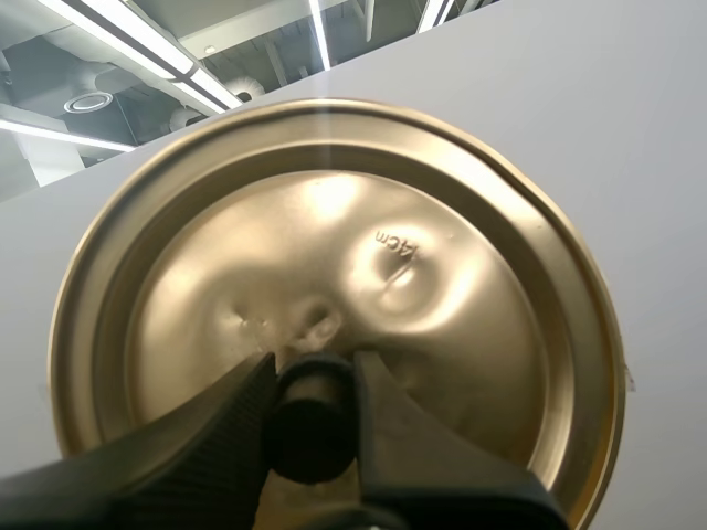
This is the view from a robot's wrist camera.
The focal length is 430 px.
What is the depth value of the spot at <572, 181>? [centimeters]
32.2cm

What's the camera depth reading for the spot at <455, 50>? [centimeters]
33.1cm

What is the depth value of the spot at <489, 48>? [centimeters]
33.2cm

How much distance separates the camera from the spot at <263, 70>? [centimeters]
155.0cm

